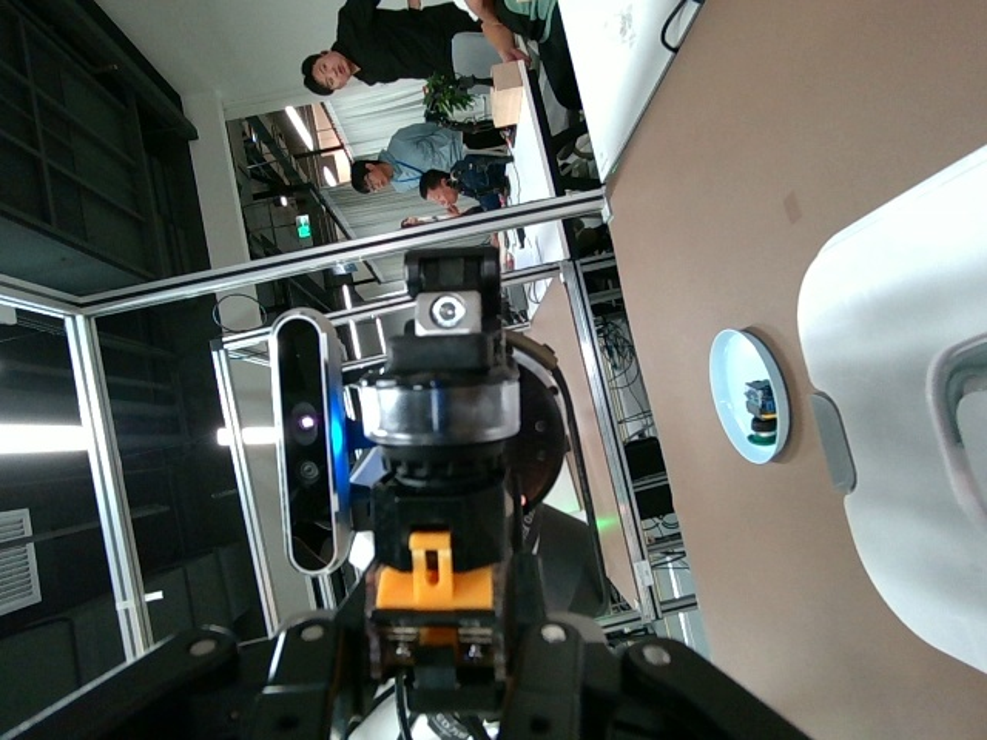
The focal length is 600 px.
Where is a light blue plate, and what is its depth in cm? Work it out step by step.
Position in the image: (742, 361)
Edge pixels: (733, 331), (766, 461)
Span in the image = sqrt((766 - 733)**2 + (461 - 331)**2) = 134 px
Real span ~ 17.6 cm
Distance from the camera = focal length * real span / span in the image = 600 * 17.6 / 134 = 78.8 cm
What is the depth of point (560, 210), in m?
1.313
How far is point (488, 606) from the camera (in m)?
0.121
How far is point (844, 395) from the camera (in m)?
0.349
